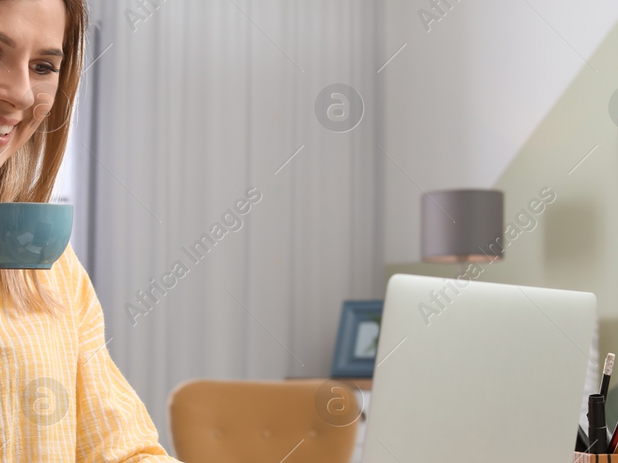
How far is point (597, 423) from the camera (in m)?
1.111
